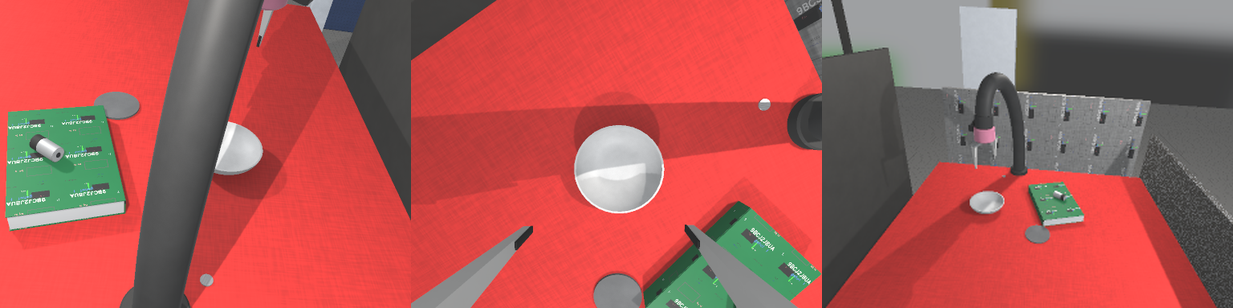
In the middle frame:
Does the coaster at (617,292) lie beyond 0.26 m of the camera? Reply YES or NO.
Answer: YES
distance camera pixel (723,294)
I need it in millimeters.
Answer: 314 mm
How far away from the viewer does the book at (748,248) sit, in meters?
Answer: 0.303 m
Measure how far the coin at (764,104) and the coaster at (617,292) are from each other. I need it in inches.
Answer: 16.4 in
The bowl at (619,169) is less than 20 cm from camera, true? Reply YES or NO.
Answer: NO
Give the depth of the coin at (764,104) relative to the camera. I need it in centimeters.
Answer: 30.3 cm
